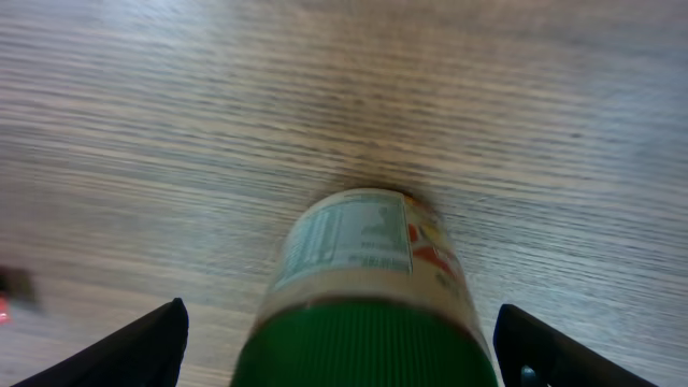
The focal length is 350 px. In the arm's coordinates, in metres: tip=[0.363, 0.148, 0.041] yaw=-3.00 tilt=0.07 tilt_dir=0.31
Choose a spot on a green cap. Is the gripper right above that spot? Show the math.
Green cap: pixel (352, 343)
Where the gripper would land: (350, 224)
Gap right in the image ≈ 0.005 m
Gap up in the image ≈ 0.019 m, ignoring height (the point only appears below the landing spot because of the viewpoint)
Image right, in the arm's axes = (cos(yaw), sin(yaw)) = (cos(-3.00), sin(-3.00)) = (-0.990, -0.141)
Image up, in the arm's axes = (-sin(yaw), cos(yaw)) = (0.141, -0.990)
Move = gap right × image right + gap up × image up = 0.005 × (-0.990, -0.141) + 0.019 × (0.141, -0.990) = (-0.002, -0.020) m
New position = tip + move = (0.363, 0.148) + (-0.002, -0.020) = (0.361, 0.128) m
Length of the move = √((-0.002)² + (-0.020)²) = 0.02010 m
Lined up (within 0.02 m)? 0.02010 ≥ 0.02, so no
